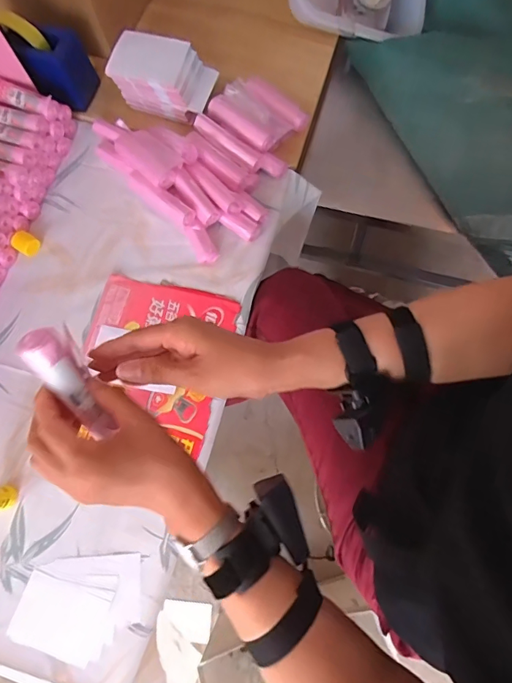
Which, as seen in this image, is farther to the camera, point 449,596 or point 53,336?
point 53,336

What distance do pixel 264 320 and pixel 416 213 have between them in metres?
0.32

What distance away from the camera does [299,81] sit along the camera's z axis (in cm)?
77.1

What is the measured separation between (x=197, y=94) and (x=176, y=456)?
0.61 m

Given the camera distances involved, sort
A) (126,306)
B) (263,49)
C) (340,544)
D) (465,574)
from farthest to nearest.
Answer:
(263,49), (126,306), (340,544), (465,574)

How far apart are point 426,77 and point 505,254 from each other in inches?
12.20

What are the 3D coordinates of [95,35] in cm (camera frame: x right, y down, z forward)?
(-27.7, -52.8, 76.2)

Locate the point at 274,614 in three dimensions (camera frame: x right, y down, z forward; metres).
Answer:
(0.014, 0.207, 0.335)

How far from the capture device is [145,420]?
1.145 ft

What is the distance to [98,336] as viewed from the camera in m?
0.65

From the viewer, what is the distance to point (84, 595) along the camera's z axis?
562 mm

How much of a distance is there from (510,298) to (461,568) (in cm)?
22.3

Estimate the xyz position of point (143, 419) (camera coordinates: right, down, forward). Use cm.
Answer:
(-8.9, 6.1, 34.9)

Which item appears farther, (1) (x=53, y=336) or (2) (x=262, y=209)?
(2) (x=262, y=209)

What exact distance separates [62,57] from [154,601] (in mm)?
811

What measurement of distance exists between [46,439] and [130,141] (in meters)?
0.54

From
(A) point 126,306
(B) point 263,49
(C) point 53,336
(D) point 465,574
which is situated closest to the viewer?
(D) point 465,574

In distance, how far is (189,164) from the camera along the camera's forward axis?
671 mm

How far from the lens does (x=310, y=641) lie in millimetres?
331

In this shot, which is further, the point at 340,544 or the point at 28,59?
the point at 28,59

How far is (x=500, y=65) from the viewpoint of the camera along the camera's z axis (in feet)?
2.21

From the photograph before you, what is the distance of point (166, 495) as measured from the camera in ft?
1.09

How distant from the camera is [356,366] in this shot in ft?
1.20
